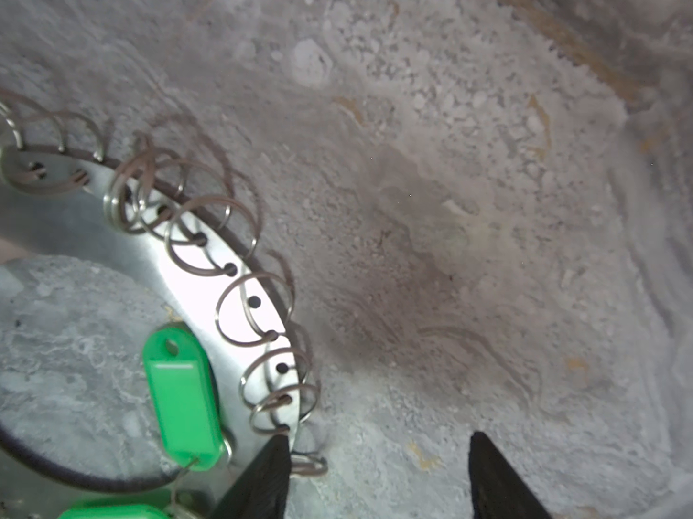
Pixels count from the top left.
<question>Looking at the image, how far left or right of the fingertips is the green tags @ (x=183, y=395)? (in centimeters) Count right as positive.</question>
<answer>-6.2</answer>
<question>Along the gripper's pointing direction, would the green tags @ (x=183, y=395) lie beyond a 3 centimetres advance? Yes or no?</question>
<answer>no</answer>
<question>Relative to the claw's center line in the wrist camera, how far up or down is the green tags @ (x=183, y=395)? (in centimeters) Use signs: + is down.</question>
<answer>-0.4</answer>
